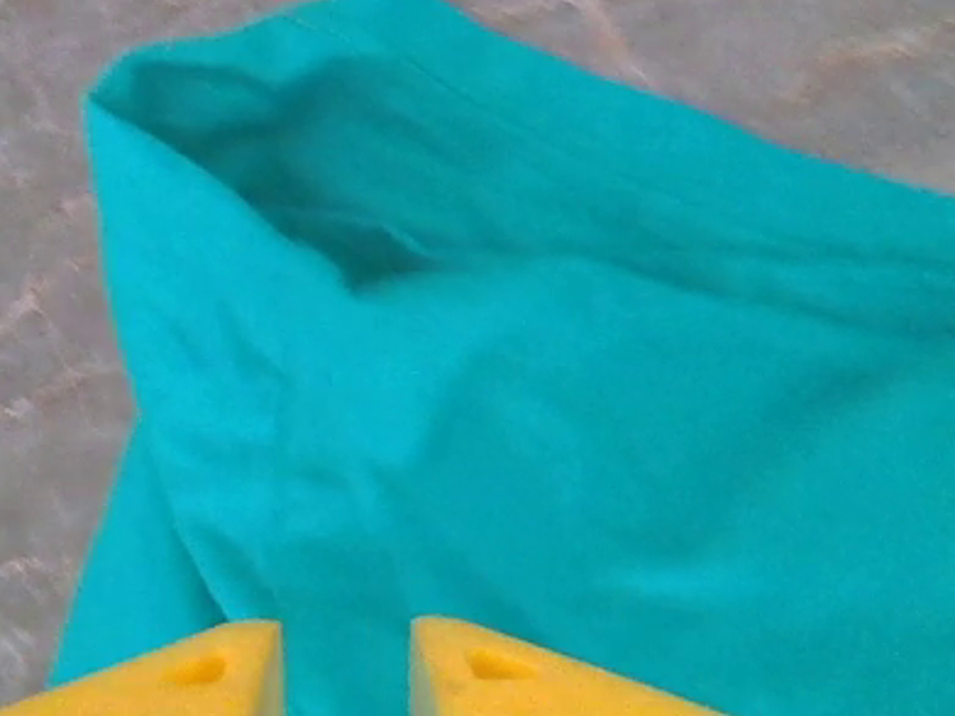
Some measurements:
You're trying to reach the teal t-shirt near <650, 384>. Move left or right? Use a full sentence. In this image, the teal t-shirt near <650, 384> sits on the gripper's right.
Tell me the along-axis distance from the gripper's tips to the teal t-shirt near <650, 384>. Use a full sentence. The forward distance from the fingertips along the tool axis to the teal t-shirt near <650, 384> is 3 in.
